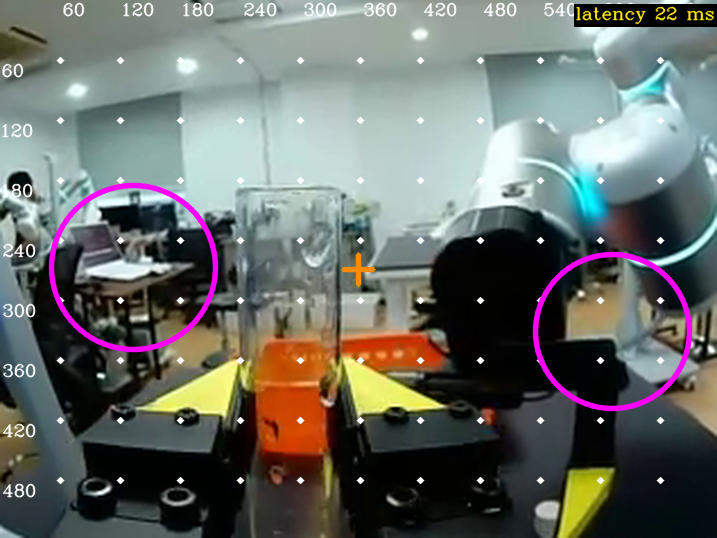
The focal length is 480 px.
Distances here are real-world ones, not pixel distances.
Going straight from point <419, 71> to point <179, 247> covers 3.18 m.
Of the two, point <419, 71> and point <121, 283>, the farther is point <419, 71>.
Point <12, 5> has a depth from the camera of 2.35 m.
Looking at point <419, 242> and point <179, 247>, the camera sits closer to point <419, 242>.
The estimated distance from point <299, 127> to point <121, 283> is 3.64 m.
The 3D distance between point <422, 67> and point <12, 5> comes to 4.15 m.
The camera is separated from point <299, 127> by 5.07 m.
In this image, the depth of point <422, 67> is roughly 4.98 m.
